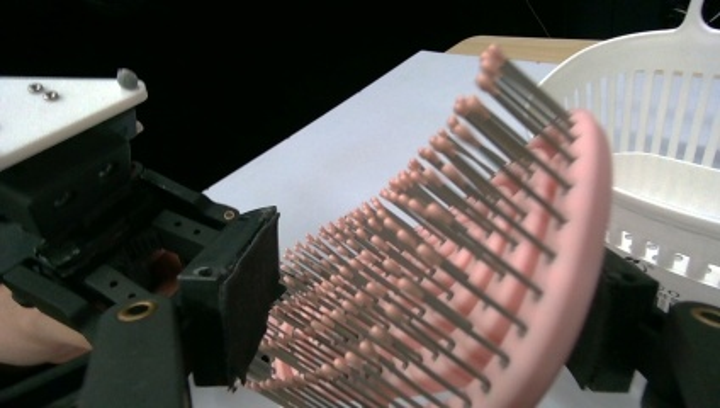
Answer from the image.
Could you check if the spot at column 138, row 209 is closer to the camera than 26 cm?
yes
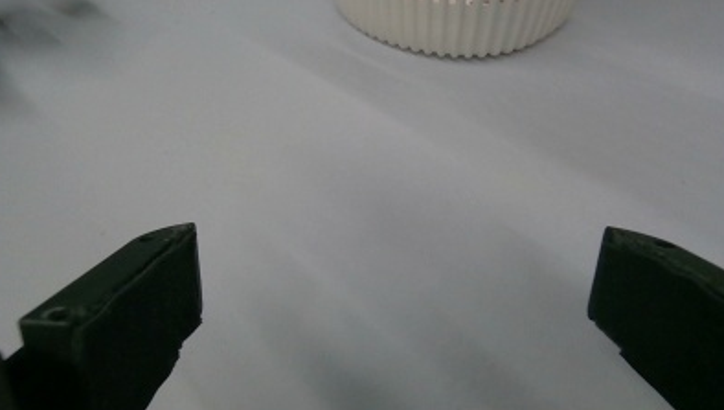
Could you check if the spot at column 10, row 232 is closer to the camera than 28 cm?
yes
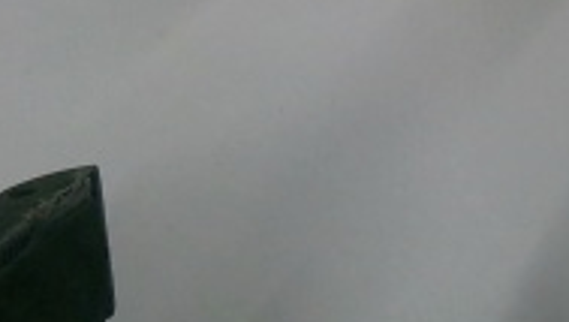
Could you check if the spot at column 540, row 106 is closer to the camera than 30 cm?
yes
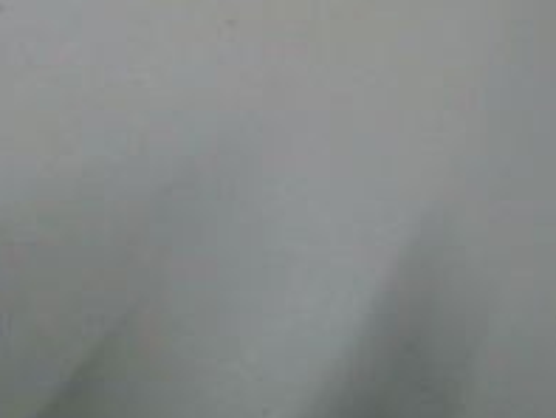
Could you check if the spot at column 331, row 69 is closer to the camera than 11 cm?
no
